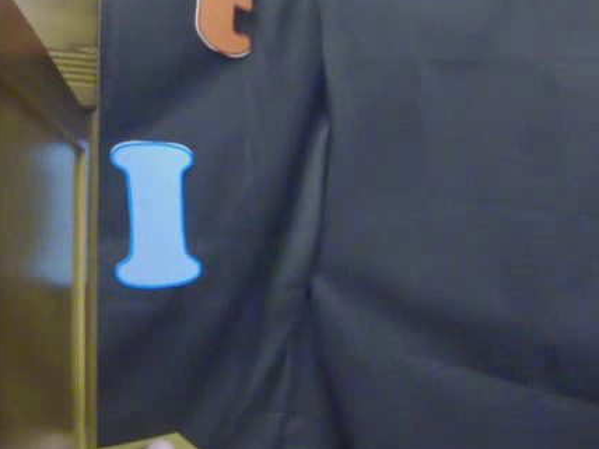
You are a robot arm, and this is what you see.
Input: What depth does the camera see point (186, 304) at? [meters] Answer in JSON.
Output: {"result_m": 0.845}
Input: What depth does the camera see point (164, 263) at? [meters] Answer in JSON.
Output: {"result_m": 0.804}
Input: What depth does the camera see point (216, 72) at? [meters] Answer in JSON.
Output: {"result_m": 0.914}
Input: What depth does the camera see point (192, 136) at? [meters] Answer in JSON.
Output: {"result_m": 0.861}
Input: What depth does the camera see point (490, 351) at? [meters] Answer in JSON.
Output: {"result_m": 0.798}
